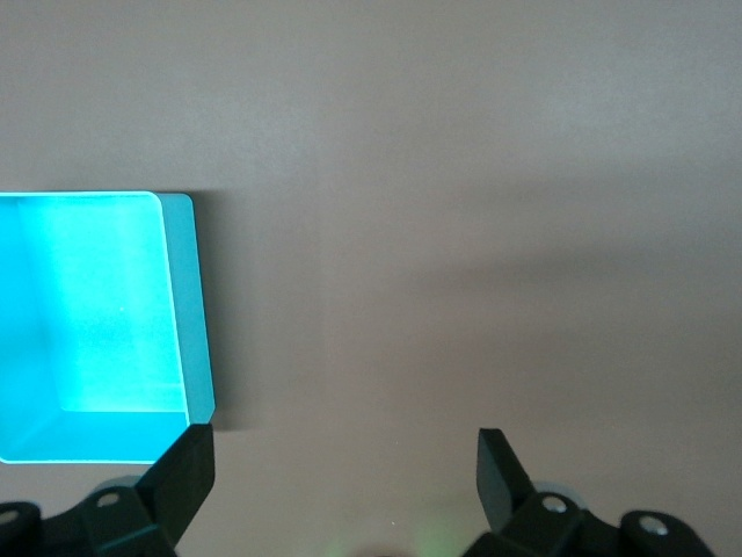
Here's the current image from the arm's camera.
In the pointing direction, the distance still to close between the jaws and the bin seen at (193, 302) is 38.6 cm.
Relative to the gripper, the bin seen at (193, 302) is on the left.
